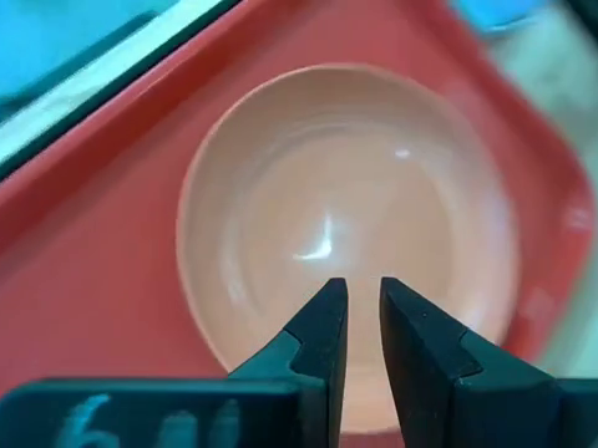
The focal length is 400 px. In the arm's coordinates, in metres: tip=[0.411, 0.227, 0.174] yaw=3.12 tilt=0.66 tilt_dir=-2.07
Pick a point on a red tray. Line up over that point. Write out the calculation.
Red tray: at (57, 304)
Spot straight below the gripper: (261, 312)
Gap right in the picture ≈ -0.119 m
Gap up in the picture ≈ 0.004 m
Picture right, in the arm's axes = (cos(yaw), sin(yaw)) = (cos(3.12), sin(3.12)) = (-1.000, 0.022)
Picture up, in the arm's axes = (-sin(yaw), cos(yaw)) = (-0.022, -1.000)
Move = gap right × picture right + gap up × picture up = -0.119 × (-1.000, 0.022) + 0.004 × (-0.022, -1.000) = (0.119, -0.007) m
Goal = tip + move = (0.411, 0.227) + (0.119, -0.007) = (0.530, 0.220) m
Length of the move = √(0.119² + (-0.007)²) = 0.119 m
Lined up before moving (within 0.02 m)? 0.119 ≥ 0.02, so no
